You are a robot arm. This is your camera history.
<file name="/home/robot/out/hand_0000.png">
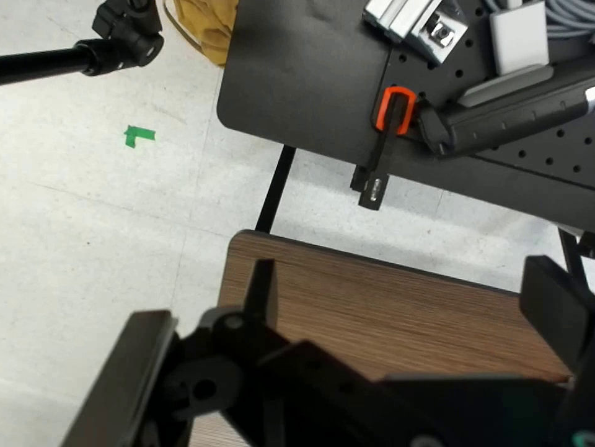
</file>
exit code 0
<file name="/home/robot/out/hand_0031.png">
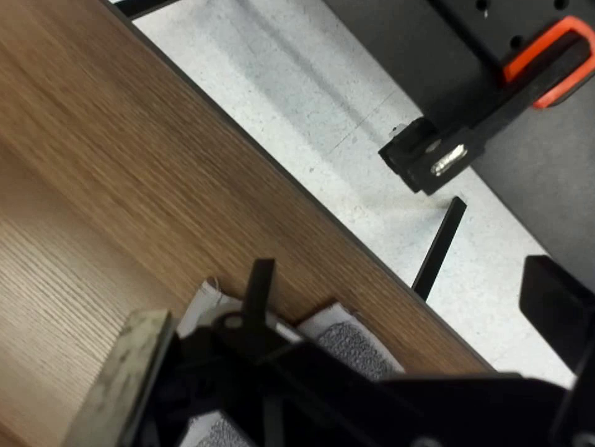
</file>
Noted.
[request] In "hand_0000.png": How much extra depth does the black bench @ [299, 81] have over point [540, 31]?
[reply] My estimate is 7 centimetres.
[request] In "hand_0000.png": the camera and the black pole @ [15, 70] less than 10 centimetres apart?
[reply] no
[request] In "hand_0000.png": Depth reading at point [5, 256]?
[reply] It's 143 centimetres away.
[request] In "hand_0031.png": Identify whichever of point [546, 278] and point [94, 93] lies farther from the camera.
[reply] That would be point [94, 93].
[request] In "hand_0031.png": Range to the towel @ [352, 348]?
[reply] The towel @ [352, 348] sits about 29 centimetres away.
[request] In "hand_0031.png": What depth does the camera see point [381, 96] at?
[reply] Close to 101 centimetres.
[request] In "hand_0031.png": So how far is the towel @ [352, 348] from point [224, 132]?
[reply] It comes to 16 centimetres.
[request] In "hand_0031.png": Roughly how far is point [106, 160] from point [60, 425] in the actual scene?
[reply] 20 centimetres
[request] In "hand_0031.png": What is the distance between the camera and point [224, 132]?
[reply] Depth: 27 centimetres.
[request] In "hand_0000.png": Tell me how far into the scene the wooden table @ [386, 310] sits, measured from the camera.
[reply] Approximately 47 centimetres.
